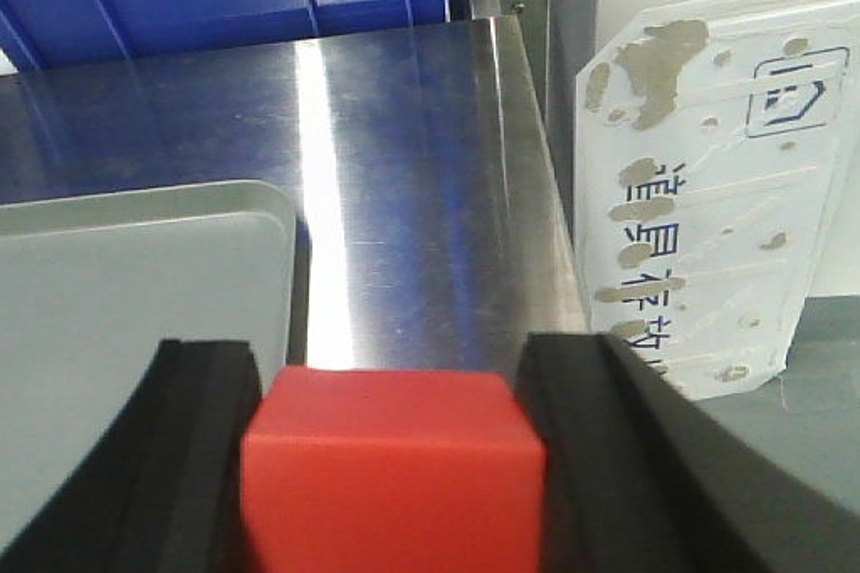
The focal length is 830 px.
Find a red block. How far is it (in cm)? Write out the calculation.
Pixel: (392, 483)
Opposite edges: (242, 483), (541, 483)
Size in the image = 541 - 242 = 299 px
Real size ~ 3.2 cm
Depth = focal length * real size / size in the image = 830 * 3.2 / 299 = 8.9 cm
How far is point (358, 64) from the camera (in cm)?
53.3
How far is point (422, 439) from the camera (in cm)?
8.9
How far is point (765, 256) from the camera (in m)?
1.02
